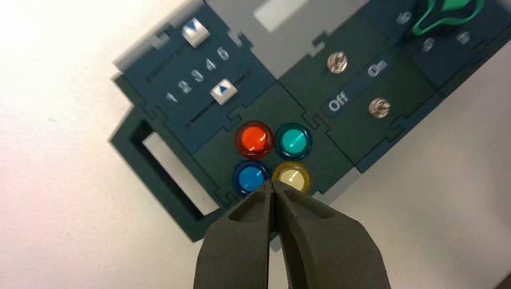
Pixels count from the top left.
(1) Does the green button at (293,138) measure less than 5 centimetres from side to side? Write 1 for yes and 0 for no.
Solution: 1
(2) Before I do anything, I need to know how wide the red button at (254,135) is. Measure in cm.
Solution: Approximately 3.1 centimetres.
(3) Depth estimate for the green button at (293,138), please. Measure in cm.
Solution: Approximately 21.7 centimetres.
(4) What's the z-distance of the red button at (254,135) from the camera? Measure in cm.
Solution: Approximately 21.7 centimetres.
